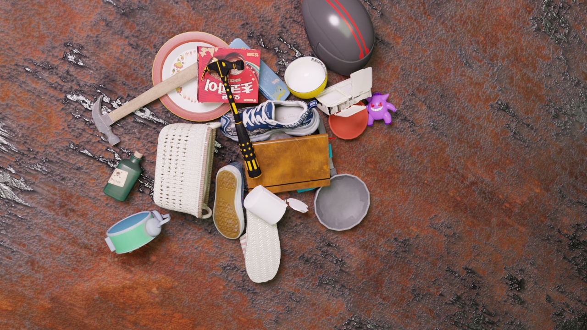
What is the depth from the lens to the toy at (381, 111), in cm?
123.5
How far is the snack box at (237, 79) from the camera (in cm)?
106.9
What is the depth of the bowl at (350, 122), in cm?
122.7
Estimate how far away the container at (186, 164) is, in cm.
107.8
